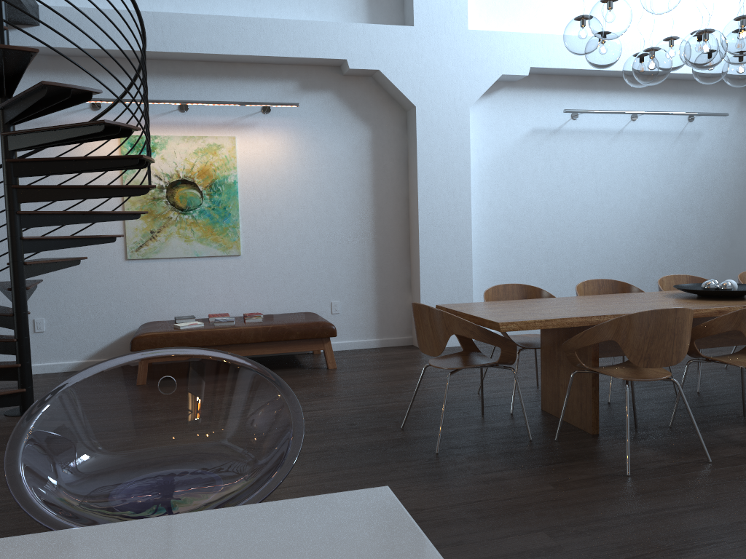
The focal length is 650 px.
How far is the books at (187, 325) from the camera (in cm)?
587.4
